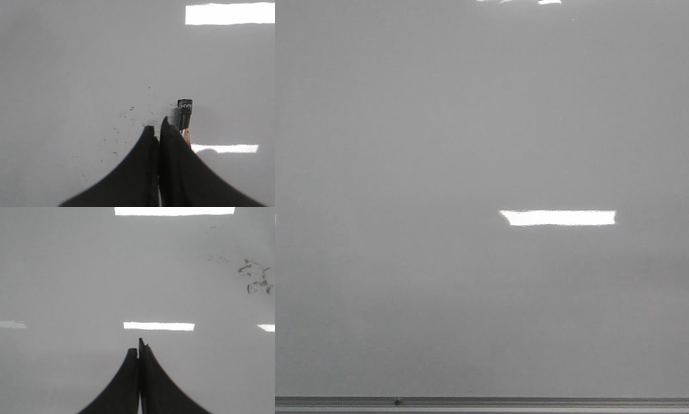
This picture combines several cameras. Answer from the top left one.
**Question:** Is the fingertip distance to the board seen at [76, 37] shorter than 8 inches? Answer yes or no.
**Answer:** no

